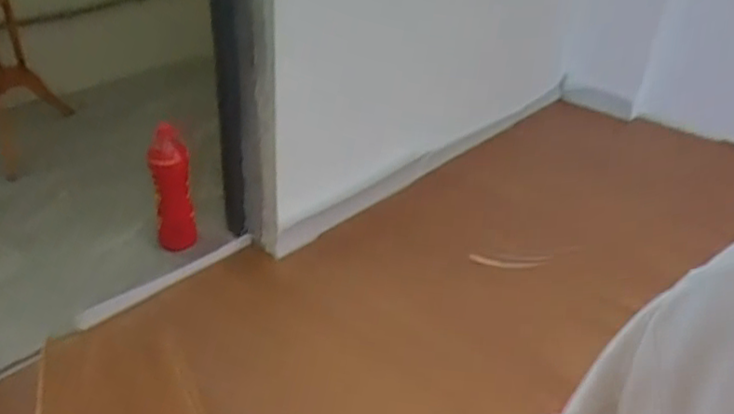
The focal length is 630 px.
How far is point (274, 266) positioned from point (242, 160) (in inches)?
9.51

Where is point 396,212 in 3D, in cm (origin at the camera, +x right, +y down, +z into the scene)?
(7.1, 1.2, 153.7)

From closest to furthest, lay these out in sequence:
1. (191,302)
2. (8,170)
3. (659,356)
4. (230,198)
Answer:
(659,356) → (191,302) → (230,198) → (8,170)

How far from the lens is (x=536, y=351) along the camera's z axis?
1363 millimetres

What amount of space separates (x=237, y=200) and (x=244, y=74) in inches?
12.12

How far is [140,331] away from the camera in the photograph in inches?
44.08

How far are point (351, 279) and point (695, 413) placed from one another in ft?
3.758

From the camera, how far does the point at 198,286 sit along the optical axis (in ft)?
4.267

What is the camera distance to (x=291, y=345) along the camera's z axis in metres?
1.290

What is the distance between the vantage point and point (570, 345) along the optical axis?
4.512ft

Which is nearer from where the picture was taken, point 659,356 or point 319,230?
point 659,356

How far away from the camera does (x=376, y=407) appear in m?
1.310

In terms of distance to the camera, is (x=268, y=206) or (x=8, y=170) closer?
(x=268, y=206)

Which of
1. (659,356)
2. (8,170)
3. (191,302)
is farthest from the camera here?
(8,170)

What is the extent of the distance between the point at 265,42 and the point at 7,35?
857 mm

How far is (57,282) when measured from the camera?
1.364m

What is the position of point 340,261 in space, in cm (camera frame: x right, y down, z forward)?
(-6.0, 12.3, 143.2)

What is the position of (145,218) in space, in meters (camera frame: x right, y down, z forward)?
(-0.485, 0.026, 1.388)

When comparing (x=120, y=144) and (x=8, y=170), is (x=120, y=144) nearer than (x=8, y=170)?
Yes

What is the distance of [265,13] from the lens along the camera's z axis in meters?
1.130

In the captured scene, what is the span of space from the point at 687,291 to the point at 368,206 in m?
1.302

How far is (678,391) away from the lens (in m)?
0.270

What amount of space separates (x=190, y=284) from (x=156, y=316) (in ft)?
0.344
